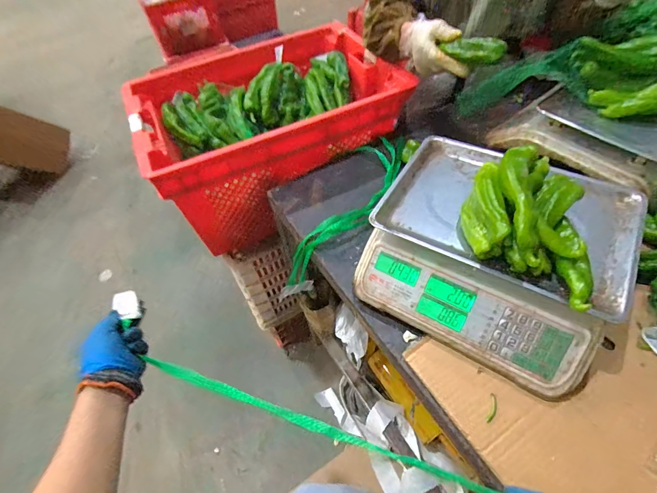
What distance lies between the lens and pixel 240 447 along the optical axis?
120.0 cm

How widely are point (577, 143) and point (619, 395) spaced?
43.4 cm

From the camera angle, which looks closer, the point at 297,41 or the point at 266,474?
the point at 297,41

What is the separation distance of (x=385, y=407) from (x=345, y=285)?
2.002ft

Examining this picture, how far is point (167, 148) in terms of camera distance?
73.6 cm

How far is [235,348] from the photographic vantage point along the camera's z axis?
195.0 centimetres

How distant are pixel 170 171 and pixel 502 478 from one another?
0.709m

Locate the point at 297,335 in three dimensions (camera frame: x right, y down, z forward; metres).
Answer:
(-0.124, 0.360, 1.391)

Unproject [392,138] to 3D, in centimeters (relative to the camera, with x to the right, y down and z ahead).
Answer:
(17.9, -30.0, 95.0)

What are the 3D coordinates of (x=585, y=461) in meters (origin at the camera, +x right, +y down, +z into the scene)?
(0.315, 0.264, 0.420)

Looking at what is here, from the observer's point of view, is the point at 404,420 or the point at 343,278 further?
the point at 404,420

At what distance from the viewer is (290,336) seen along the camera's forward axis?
4.547 feet

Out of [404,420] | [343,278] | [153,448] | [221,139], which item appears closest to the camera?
[343,278]

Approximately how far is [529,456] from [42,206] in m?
2.466

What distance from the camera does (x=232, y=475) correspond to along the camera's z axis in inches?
45.41

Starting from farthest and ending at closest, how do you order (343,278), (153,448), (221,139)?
1. (153,448)
2. (221,139)
3. (343,278)

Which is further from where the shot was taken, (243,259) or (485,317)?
(243,259)

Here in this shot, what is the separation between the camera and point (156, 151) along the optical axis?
699mm

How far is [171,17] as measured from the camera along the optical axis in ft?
6.221

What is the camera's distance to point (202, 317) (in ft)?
5.809

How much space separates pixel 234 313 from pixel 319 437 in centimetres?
93.1

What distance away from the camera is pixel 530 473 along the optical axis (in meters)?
0.413

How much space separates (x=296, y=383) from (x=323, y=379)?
11.7 cm
